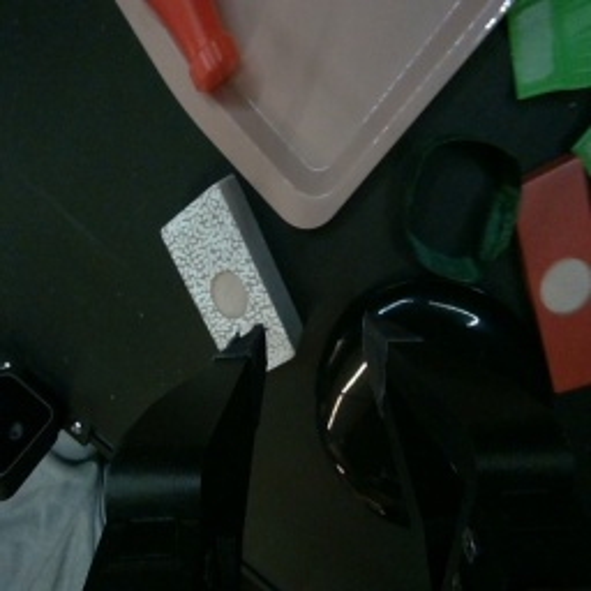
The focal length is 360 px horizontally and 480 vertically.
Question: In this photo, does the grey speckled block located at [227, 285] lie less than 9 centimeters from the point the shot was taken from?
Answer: no

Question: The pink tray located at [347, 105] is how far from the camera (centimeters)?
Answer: 16 centimeters

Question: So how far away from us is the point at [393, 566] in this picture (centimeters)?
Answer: 23 centimeters

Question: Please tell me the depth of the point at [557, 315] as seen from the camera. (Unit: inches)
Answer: 6 inches

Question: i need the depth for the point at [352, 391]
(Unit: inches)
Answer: 7 inches

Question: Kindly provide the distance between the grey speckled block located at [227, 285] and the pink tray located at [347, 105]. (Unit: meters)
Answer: 0.08 meters

